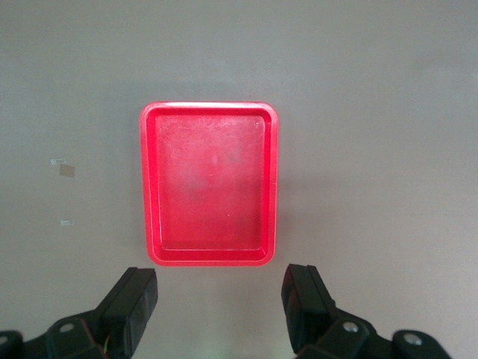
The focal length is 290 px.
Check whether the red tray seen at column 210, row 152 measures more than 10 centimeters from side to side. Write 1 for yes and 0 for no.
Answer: 1
